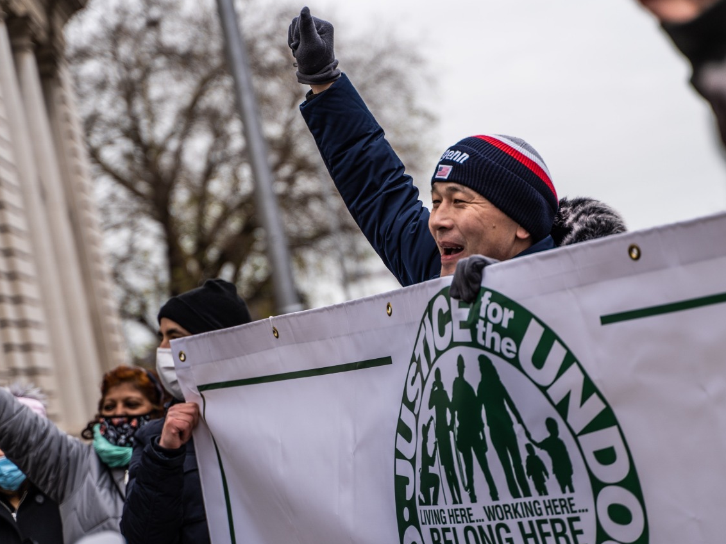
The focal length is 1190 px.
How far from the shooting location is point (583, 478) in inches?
84.4

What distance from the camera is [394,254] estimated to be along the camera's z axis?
10.9ft

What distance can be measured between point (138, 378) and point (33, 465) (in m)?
0.51

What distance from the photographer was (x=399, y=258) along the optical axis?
10.8 ft

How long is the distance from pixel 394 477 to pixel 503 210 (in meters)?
0.70

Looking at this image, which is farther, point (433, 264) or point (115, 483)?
point (115, 483)

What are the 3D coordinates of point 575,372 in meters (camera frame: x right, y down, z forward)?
(0.39, 0.18, 2.16)

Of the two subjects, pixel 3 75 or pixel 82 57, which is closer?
pixel 3 75

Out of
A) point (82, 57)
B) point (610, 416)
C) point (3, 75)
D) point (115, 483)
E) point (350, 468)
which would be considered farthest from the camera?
point (82, 57)

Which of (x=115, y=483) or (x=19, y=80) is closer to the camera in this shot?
(x=115, y=483)

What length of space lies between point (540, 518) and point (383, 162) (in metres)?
1.46

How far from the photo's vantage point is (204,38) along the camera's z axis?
30.3 m

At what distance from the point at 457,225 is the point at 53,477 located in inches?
95.9

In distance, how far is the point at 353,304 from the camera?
9.02 ft

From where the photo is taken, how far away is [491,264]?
2.38m

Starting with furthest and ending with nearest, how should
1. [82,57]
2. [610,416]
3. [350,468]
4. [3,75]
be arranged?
[82,57] → [3,75] → [350,468] → [610,416]

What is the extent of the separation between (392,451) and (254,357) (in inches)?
24.9

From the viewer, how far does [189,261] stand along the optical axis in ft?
107

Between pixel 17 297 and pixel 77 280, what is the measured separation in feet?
14.7

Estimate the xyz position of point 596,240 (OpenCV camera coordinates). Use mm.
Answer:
(417, -56, 2117)

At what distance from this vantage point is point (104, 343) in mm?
25862

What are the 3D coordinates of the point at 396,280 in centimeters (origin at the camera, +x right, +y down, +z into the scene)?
(10, 2, 338)

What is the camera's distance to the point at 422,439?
8.22 feet
